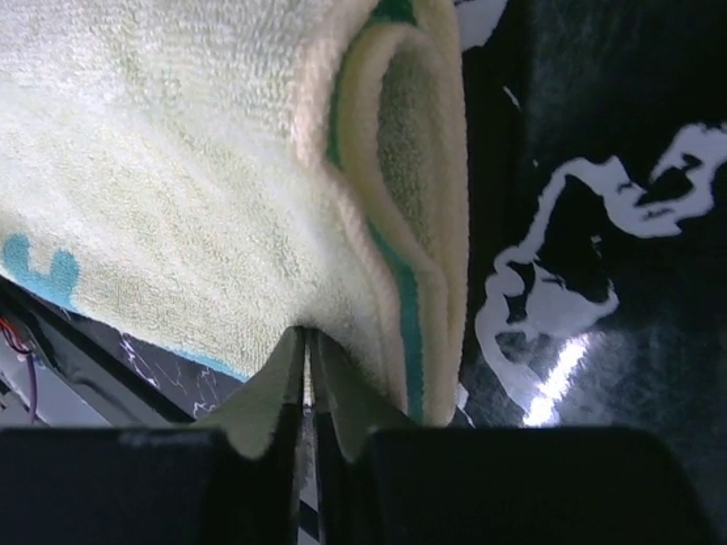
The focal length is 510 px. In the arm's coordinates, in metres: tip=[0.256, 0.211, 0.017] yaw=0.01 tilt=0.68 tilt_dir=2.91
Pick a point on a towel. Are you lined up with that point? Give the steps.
Towel: pixel (205, 147)
Going straight down, the gripper lands at: (328, 317)
Gap right in the image ≈ -0.014 m
Gap up in the image ≈ 0.063 m
Image right, in the arm's axes = (cos(yaw), sin(yaw)) = (cos(0.01), sin(0.01)) = (1.000, 0.010)
Image up, in the arm's axes = (-sin(yaw), cos(yaw)) = (-0.010, 1.000)
Move = gap right × image right + gap up × image up = -0.014 × (1.000, 0.010) + 0.063 × (-0.010, 1.000) = (-0.015, 0.063) m
New position = tip + move = (0.256, 0.211) + (-0.015, 0.063) = (0.241, 0.274) m
Length of the move = √((-0.015)² + 0.063²) = 0.065 m
Lined up (within 0.02 m)? 0.065 ≥ 0.02, so no
